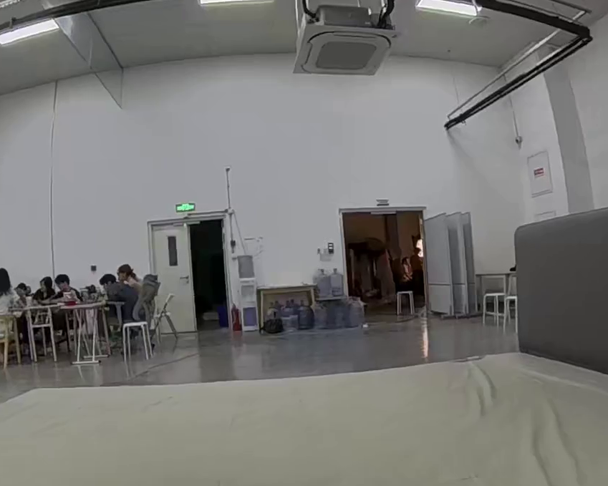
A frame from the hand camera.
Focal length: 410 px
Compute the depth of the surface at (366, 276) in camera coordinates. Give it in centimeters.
~815.7 centimeters.
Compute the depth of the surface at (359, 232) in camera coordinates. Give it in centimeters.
~809.0 centimeters.
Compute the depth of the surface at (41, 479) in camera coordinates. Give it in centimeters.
~58.3 centimeters.
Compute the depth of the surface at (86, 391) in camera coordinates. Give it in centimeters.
~126.5 centimeters.
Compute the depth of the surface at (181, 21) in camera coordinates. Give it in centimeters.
~618.4 centimeters.
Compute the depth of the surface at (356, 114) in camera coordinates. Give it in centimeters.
~775.1 centimeters.
